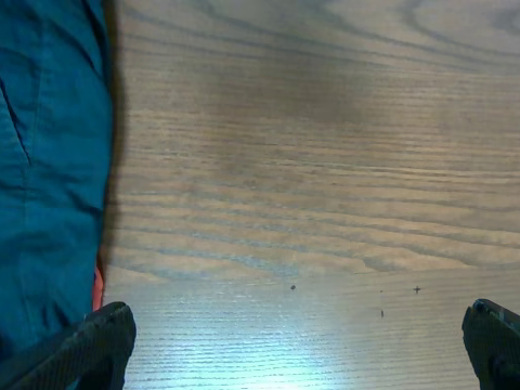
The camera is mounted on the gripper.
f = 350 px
**does the gripper need to shift right to line up with the navy garment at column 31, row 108
[A] Yes [B] No**
B

**Along the approach vector, what's the offset from the TCP to the navy garment?
[A] 23.5 cm [B] 16.8 cm**
B

